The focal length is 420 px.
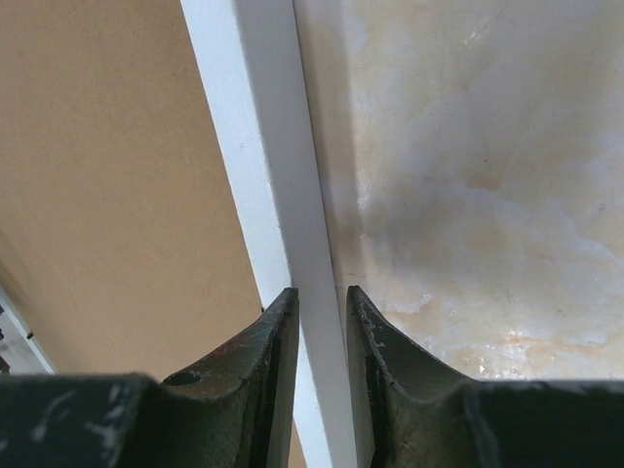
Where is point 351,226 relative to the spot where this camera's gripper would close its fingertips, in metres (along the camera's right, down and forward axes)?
(0.011, -0.024, 0.005)

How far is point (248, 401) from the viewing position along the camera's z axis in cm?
6.4

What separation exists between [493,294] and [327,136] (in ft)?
0.25

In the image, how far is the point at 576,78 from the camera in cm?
9.4

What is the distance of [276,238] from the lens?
14.0 cm

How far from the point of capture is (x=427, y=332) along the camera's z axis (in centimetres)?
16.1

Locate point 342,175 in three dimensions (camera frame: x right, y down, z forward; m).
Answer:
(0.011, -0.020, 0.144)

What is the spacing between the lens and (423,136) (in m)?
0.12

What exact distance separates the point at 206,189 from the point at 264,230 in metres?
0.06

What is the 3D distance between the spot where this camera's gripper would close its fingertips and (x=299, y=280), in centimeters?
1.0

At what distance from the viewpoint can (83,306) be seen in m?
0.33

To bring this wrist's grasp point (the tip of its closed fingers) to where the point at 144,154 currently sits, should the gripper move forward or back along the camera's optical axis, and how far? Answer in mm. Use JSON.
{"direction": "forward", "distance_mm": 47}

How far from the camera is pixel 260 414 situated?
0.246ft

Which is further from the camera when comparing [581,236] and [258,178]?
[258,178]

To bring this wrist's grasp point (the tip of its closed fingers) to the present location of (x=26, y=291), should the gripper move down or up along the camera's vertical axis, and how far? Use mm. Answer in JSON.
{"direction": "down", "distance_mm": 29}

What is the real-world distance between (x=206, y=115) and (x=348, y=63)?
0.07 meters

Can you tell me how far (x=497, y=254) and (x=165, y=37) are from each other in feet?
0.45

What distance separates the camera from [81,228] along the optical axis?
0.27 m

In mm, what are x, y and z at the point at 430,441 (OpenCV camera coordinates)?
(13, 23, 46)

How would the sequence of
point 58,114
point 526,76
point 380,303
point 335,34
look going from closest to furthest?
1. point 526,76
2. point 335,34
3. point 380,303
4. point 58,114

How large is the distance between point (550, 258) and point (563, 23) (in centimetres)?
6.3

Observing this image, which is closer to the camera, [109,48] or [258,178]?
[258,178]

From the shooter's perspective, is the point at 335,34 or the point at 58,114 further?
the point at 58,114

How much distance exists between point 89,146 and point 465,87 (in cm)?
18.7

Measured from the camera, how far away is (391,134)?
0.13m

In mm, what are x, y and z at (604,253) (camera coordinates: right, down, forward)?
(80, 5, 110)

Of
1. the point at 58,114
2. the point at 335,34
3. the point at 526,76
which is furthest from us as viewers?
the point at 58,114
